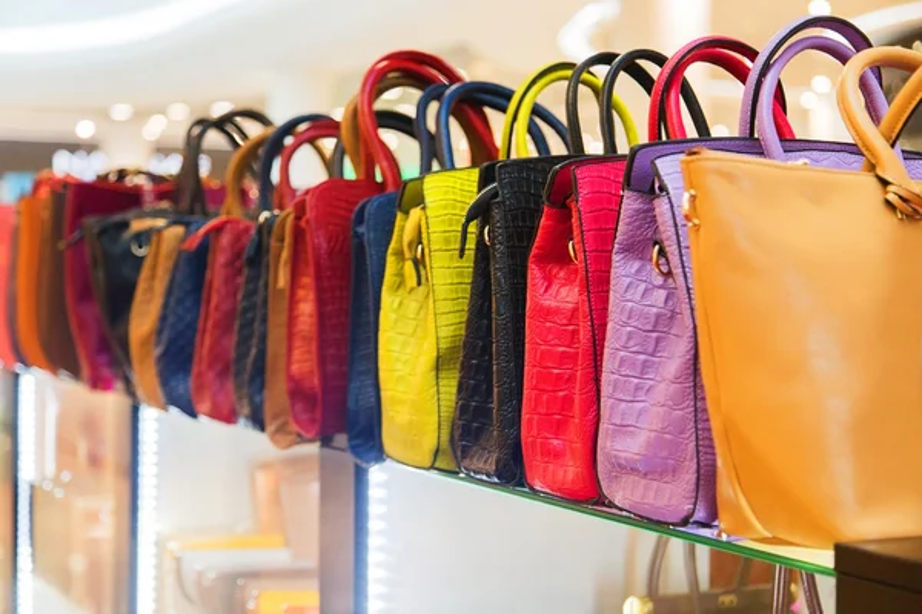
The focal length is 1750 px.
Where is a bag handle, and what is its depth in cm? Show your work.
Location: (709, 56)
Opposite edges: (650, 100), (758, 54)
Size in the image = √((758 − 650)² + (100 − 54)²) = 117 px
Actual size ≈ 9.6 cm
Distance = focal length × actual size / size in the image = 1750 × 9.6 / 117 = 143.6 cm
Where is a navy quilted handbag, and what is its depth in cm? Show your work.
Location: (182, 324)
Opposite edges: (172, 406), (195, 221)
Size in the image = √((195 − 172)² + (406 − 221)²) = 186 px
Actual size ≈ 21.8 cm
Distance = focal length × actual size / size in the image = 1750 × 21.8 / 186 = 205.1 cm
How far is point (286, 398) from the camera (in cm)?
179.8
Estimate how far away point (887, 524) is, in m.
1.202
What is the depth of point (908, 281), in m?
1.217
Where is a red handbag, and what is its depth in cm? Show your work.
Location: (337, 260)
Opposite edges: (297, 425), (401, 51)
Size in the image = √((401 − 297)² + (425 − 51)²) = 388 px
Actual size ≈ 39.0 cm
Distance = focal length × actual size / size in the image = 1750 × 39.0 / 388 = 175.9 cm
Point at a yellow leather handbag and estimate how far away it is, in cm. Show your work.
Location: (434, 301)
Opposite edges: (391, 455), (541, 71)
Size in the image = √((541 − 391)² + (455 − 71)²) = 412 px
Actual size ≈ 36.7 cm
Distance = focal length × actual size / size in the image = 1750 × 36.7 / 412 = 155.9 cm
